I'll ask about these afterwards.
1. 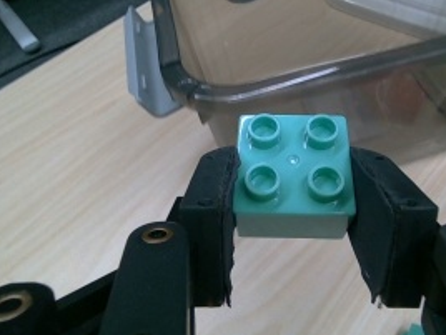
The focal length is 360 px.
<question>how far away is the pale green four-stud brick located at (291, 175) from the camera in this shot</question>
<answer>9.8 cm</answer>
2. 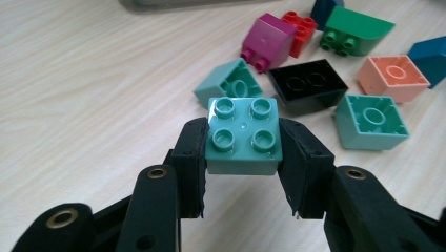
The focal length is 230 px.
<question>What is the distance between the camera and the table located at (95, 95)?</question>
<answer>17.8 cm</answer>
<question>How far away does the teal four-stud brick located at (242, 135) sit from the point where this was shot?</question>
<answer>10.0 cm</answer>
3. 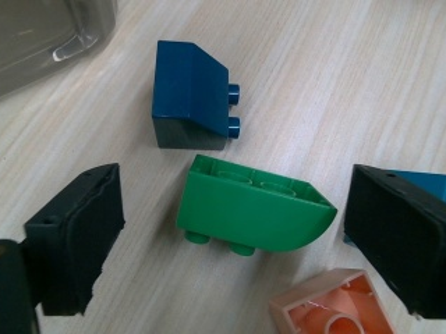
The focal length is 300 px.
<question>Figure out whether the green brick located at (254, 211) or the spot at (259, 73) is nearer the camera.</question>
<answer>The green brick located at (254, 211)</answer>
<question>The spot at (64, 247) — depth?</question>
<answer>6.0 cm</answer>
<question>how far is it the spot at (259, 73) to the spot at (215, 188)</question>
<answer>7.9 cm</answer>
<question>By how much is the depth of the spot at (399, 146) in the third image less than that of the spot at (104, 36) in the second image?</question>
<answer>7.1 cm</answer>
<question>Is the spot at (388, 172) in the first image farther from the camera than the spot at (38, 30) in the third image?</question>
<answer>No</answer>
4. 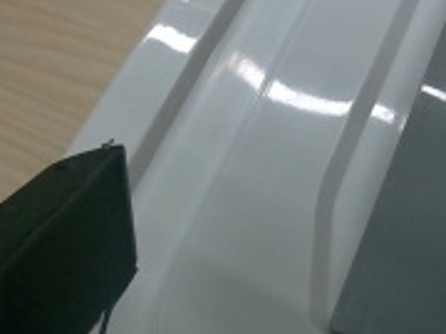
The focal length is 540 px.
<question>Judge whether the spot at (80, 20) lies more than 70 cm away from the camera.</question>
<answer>No</answer>
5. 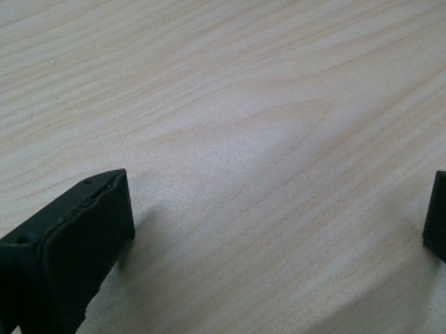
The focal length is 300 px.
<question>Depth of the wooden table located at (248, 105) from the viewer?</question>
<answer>11.9 cm</answer>
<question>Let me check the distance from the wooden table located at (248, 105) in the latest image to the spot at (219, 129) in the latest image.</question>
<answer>1.6 cm</answer>
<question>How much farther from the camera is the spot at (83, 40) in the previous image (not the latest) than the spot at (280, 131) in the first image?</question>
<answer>21.3 cm</answer>
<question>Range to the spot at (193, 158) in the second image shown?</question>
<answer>7.5 cm</answer>
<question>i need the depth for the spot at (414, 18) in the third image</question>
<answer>17.1 cm</answer>
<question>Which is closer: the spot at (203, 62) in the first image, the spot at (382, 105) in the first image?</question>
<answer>The spot at (382, 105) in the first image</answer>
